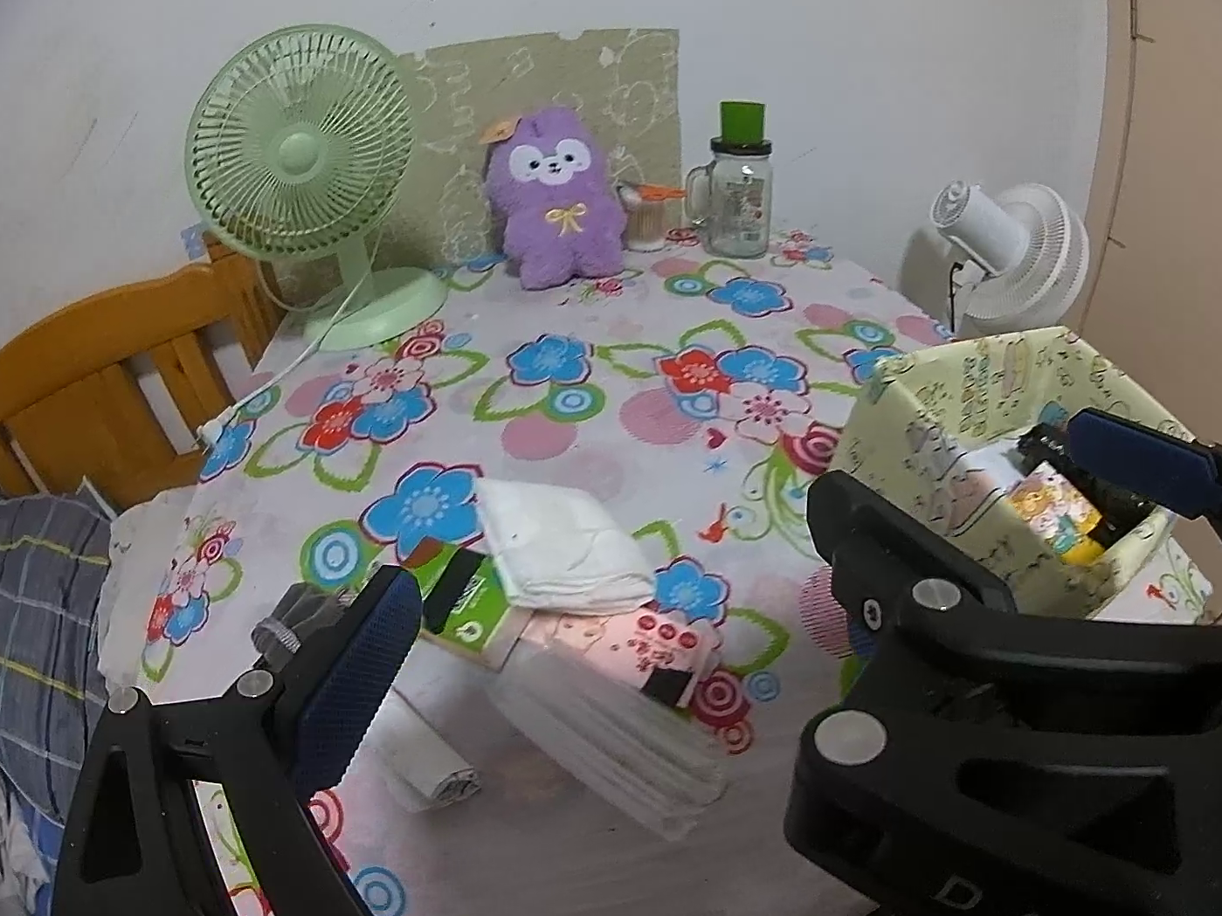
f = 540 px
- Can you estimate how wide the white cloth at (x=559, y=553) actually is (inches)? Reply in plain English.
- From the image, the width of the white cloth at (x=559, y=553) is estimated at 3.0 in.
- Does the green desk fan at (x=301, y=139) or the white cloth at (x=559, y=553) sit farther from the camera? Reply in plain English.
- Of the green desk fan at (x=301, y=139) and the white cloth at (x=559, y=553), the more distant from the viewpoint is the green desk fan.
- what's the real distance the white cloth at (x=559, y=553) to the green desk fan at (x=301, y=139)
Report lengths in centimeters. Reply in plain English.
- distance from the white cloth at (x=559, y=553) to the green desk fan at (x=301, y=139) is roughly 37.5 cm
